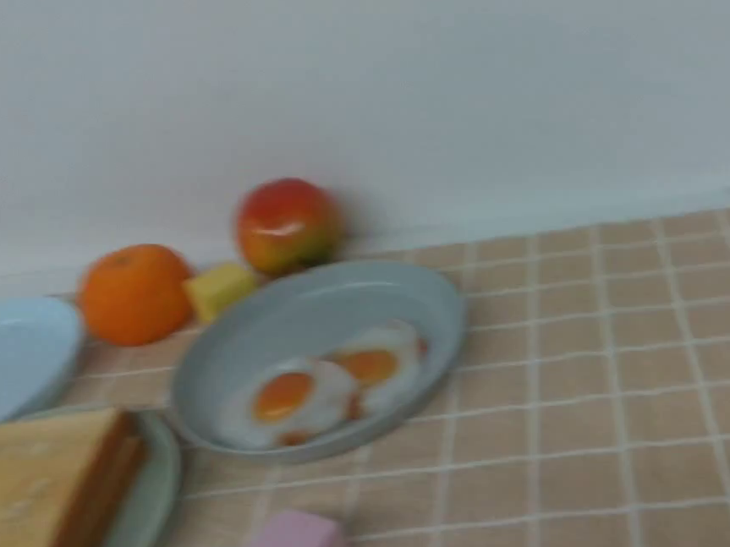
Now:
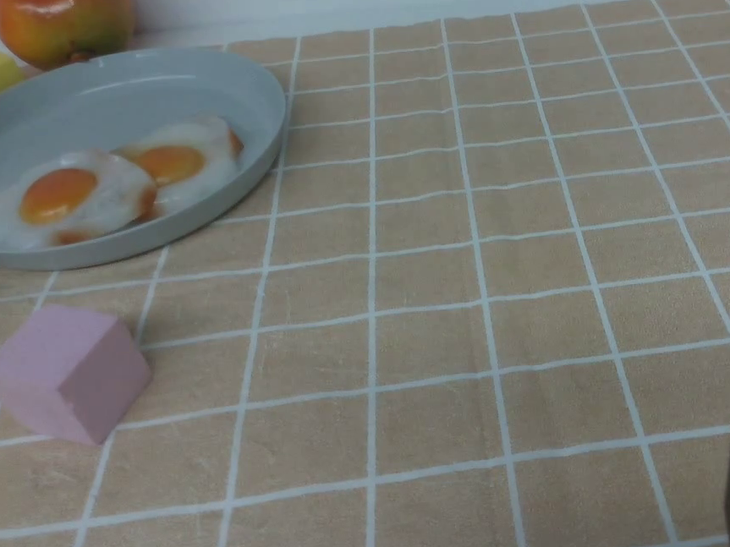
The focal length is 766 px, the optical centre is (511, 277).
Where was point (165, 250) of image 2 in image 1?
[365, 447]
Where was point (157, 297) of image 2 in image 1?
[359, 492]
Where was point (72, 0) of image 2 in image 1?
[296, 224]
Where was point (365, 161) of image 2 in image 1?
[527, 363]
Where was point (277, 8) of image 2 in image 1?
[452, 216]
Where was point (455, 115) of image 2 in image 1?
[604, 319]
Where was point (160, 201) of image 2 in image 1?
[362, 403]
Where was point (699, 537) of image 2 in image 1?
out of view
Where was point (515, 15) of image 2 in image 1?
[658, 220]
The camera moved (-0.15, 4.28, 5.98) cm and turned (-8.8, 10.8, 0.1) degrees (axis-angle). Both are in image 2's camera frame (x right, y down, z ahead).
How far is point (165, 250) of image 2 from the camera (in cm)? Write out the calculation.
In image 1: (365, 447)
Lens distortion: small
With the camera's turn undone = (365, 447) rotated by (8.8, -10.8, -0.1) degrees = (213, 333)
Disparity in y = 333 - 250 = 83 px
Pixels from centre = 333 - 277 = 56 px
Depth = (focal length × move down - pixels from centre × move ahead) / disparity = (766 × 4.28 - 56 × 5.98) / 83 = (3278.48 - 334.88) / 83 = 2943.6 / 83 = 35.5 cm
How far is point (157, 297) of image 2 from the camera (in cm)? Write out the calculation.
In image 1: (359, 492)
Lens distortion: small
With the camera's turn undone = (359, 492) rotated by (8.8, -10.8, -0.1) degrees = (209, 378)
Disparity in y = 378 - 297 = 81 px
Pixels from centre = 378 - 277 = 101 px
Depth = (focal length × move down - pixels from centre × move ahead) / disparity = (766 × 4.28 - 101 × 5.98) / 81 = (3278.48 - 603.98) / 81 = 2674.5 / 81 = 33.0 cm
